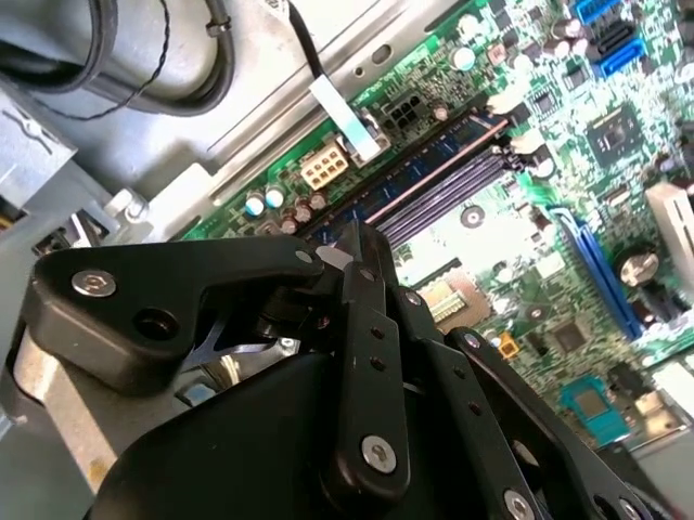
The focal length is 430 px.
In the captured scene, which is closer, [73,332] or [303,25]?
[73,332]

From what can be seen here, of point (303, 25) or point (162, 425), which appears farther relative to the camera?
point (303, 25)

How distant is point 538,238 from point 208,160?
16.7 cm

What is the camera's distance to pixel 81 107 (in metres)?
0.186

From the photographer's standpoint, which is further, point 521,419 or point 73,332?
point 521,419

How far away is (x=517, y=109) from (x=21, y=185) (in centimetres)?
18.3

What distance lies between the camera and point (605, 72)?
175mm

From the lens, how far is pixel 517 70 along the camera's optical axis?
17.8 cm

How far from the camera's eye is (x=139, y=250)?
82 millimetres

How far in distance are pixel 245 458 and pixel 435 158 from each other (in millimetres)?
138

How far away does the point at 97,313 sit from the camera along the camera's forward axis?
0.210 feet

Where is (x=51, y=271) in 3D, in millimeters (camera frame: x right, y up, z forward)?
(-46, -2, 66)

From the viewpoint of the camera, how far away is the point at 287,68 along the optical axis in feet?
0.610

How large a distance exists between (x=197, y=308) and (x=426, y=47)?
14.7 cm

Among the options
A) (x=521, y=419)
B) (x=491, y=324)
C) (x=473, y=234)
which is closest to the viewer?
(x=521, y=419)

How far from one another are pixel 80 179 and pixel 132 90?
0.046 metres

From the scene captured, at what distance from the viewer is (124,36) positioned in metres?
0.175

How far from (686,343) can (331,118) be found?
0.844 feet

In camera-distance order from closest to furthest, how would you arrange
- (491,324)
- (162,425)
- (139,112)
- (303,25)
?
(162,425)
(303,25)
(139,112)
(491,324)

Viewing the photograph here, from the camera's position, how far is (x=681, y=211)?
0.654 feet

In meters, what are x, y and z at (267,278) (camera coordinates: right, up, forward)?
(-0.018, -0.005, 0.099)

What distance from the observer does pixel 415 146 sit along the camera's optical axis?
18.7 centimetres

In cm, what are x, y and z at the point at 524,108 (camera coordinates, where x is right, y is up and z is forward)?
(7.0, 5.9, 16.8)
